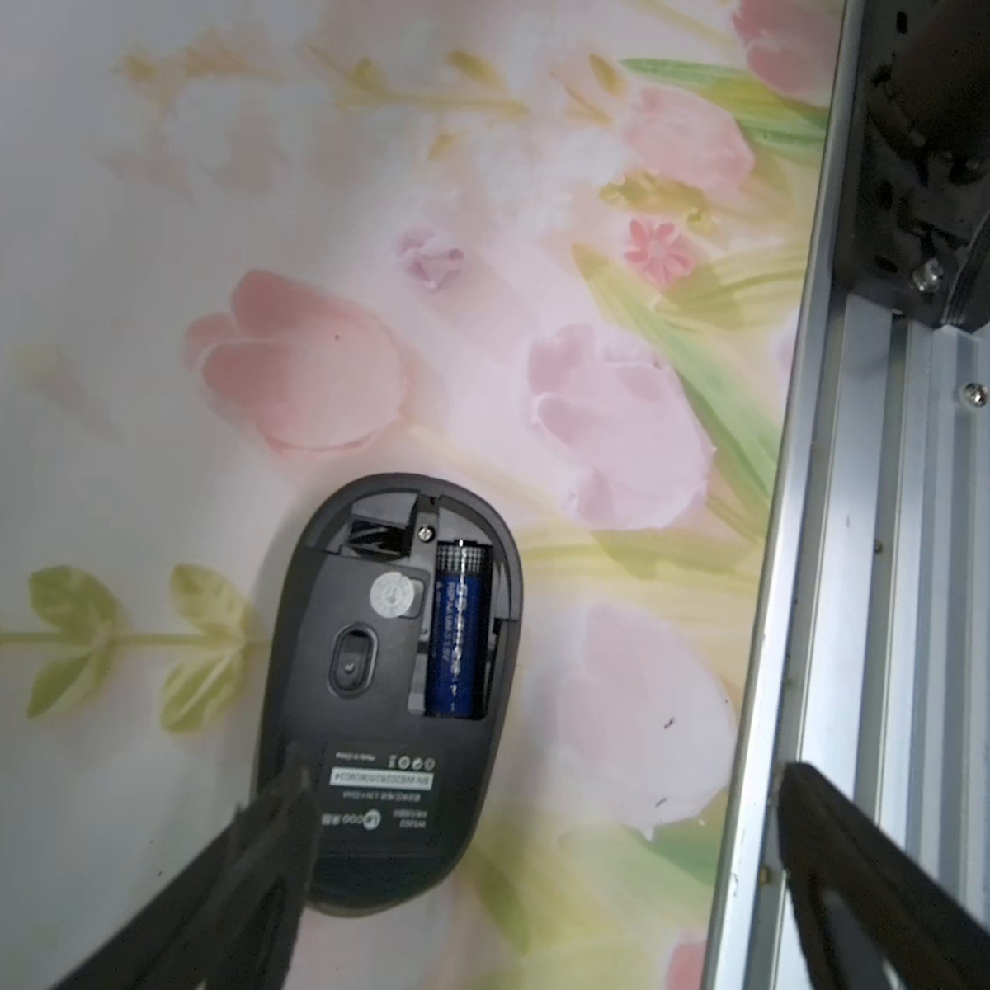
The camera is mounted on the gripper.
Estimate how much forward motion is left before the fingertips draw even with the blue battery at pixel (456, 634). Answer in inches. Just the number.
2
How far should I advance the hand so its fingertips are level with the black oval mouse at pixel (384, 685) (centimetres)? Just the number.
3
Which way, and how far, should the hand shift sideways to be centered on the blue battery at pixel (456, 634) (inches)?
1 to the left
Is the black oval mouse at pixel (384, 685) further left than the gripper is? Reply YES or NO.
YES
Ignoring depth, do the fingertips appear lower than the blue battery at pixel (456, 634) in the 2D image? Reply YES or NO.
YES
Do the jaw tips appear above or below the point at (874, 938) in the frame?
above
